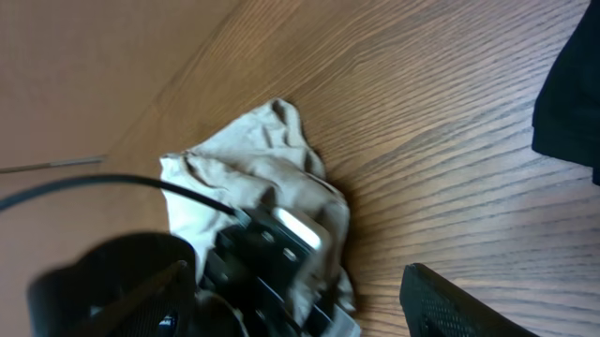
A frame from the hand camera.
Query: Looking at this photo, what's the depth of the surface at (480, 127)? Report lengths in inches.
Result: About 9 in from the camera.
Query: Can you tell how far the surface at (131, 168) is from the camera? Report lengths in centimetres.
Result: I'd say 74 cm.
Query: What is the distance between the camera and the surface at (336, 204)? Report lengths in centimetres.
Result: I'd say 29 cm.
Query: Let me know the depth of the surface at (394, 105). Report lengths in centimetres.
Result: Its depth is about 27 cm.
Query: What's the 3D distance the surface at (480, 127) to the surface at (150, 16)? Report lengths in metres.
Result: About 0.40 m.
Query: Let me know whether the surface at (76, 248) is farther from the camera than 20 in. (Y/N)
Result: Y
